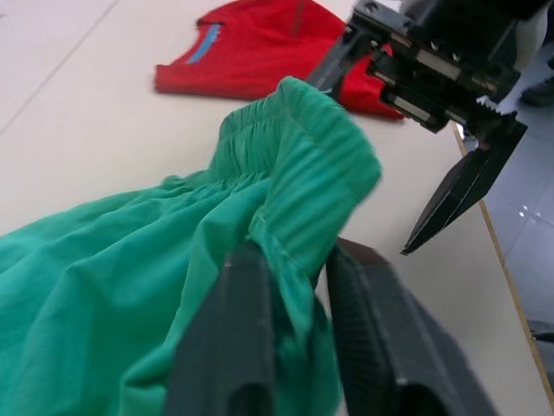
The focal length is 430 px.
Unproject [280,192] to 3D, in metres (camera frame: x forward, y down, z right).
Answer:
(0.092, -0.003, 0.001)

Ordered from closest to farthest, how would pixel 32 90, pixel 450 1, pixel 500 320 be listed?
pixel 450 1
pixel 500 320
pixel 32 90

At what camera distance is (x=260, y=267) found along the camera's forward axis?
71mm

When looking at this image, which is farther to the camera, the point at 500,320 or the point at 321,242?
the point at 500,320

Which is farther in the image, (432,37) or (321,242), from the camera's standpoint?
(432,37)

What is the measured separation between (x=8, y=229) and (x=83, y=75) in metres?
0.20

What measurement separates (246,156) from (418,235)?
83 mm

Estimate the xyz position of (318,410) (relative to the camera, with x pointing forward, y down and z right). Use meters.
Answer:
(0.083, 0.039, 0.008)

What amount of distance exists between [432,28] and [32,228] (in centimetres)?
24.8

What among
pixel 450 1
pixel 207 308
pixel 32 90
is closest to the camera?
pixel 207 308

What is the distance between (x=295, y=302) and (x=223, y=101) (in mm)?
342

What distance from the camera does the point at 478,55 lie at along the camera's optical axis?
0.580ft

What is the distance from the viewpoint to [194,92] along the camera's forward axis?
0.40m

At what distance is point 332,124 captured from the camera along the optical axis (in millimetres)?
94

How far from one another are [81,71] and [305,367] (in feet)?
1.36

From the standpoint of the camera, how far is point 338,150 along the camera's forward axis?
91mm

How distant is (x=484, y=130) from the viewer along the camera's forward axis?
190mm

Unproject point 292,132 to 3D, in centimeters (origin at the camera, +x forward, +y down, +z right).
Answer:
(10.1, -1.8, 0.3)

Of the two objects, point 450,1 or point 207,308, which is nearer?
point 207,308

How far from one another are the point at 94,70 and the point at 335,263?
1.325 feet

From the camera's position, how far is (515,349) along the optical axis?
0.832ft

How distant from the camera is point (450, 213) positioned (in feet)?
0.56

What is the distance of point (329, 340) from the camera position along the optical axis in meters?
0.08
